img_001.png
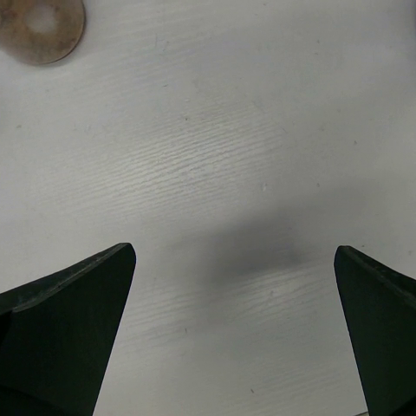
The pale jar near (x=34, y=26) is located 19.1 centimeters from the end effector's fingertips.
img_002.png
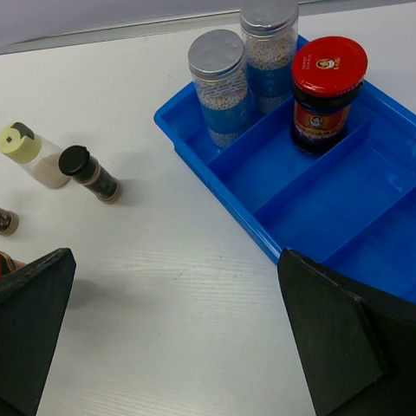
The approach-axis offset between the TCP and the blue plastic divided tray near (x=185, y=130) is 30.1 centimeters.
